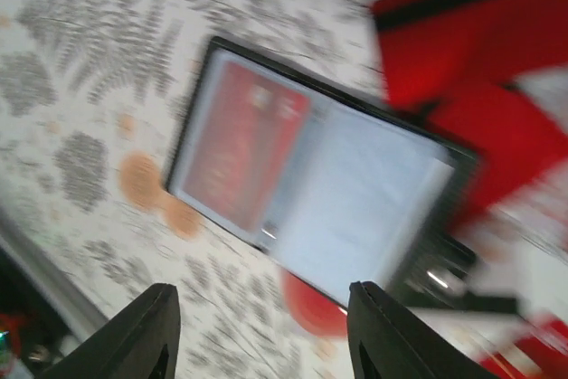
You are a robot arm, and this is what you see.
Operator: Which side of the cards at <490, 26> do I put my fingers on to slide it farther from the gripper, right or left, in the camera view?
Robot: left
Operator: Suppose a sheet of paper hides the photo's right half. Would most of the cards at <490, 26> be hidden?
Robot: yes
